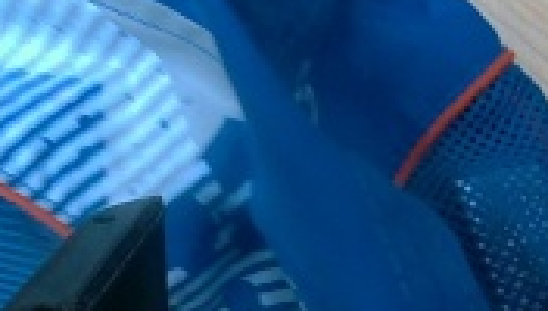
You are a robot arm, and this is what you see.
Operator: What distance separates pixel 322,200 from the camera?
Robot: Roughly 7.7 centimetres.
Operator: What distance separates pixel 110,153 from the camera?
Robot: Roughly 11.7 centimetres.
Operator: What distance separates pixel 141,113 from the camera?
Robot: Roughly 11.7 centimetres.
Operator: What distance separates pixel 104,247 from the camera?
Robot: Roughly 8.1 centimetres.
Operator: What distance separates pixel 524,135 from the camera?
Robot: Roughly 10.5 centimetres.
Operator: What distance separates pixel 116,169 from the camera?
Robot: Roughly 11.5 centimetres.
